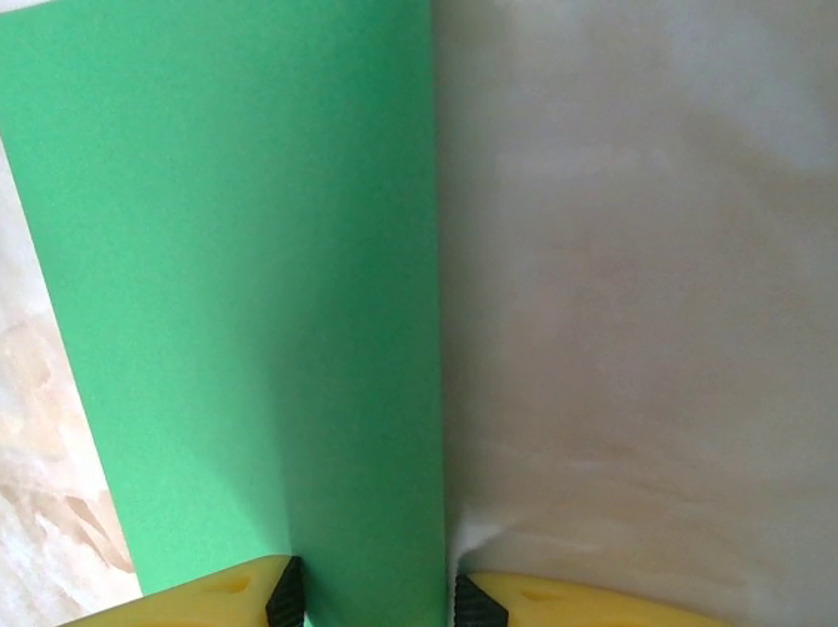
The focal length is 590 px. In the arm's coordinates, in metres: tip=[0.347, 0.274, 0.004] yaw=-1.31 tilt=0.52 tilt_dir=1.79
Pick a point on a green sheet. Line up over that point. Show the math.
Green sheet: pixel (220, 159)
Where the gripper would land: (394, 582)
Offset right in the image ≈ -0.027 m
Offset up in the image ≈ 0.063 m
Image right, in the arm's axes = (cos(yaw), sin(yaw)) = (cos(-1.31), sin(-1.31)) = (0.258, -0.966)
Image up, in the arm's axes = (-sin(yaw), cos(yaw)) = (0.966, 0.258)
Move = offset right × image right + offset up × image up = -0.027 × (0.258, -0.966) + 0.063 × (0.966, 0.258) = (0.054, 0.042) m
New position = tip + move = (0.347, 0.274) + (0.054, 0.042) = (0.401, 0.316) m
Length of the move = √(0.054² + 0.042²) = 0.068 m
Already lined up (within 0.02 m)? 0.068 ≥ 0.02, so no
